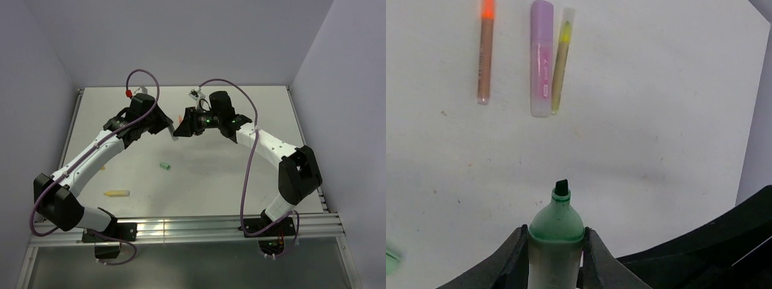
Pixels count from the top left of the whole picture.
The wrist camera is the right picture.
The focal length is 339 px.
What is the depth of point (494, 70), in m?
0.345
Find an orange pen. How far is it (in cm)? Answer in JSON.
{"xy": [484, 47], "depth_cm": 32.8}
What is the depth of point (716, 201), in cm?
65.0
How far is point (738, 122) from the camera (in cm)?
65.8
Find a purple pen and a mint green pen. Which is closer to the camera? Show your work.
Purple pen: at (543, 58), depth ≈ 35.9 cm
Mint green pen: at (554, 272), depth ≈ 14.7 cm
Compare the depths: 14.7 < 35.9
Closer: mint green pen
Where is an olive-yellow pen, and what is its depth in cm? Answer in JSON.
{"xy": [563, 59], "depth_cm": 38.4}
